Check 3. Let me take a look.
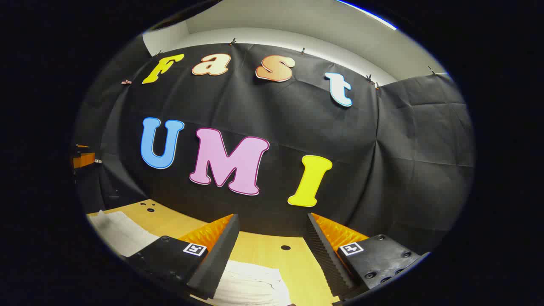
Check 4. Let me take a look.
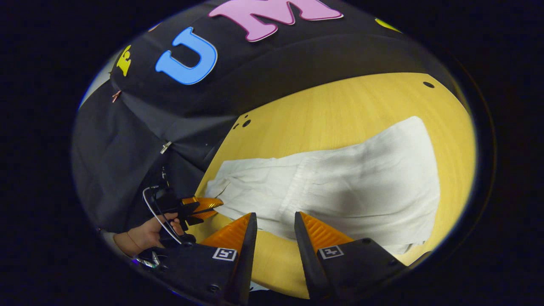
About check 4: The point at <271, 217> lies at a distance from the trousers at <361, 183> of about 19.3 cm.
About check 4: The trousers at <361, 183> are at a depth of 19.3 cm.
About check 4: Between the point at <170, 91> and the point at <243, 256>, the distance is 81.2 cm.
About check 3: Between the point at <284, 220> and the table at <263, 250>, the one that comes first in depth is the table at <263, 250>.
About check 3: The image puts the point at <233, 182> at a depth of 66.4 cm.
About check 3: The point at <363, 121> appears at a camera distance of 67.0 cm.
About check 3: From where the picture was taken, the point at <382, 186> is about 62.2 cm away.
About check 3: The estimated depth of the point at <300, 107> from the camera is 64.0 cm.
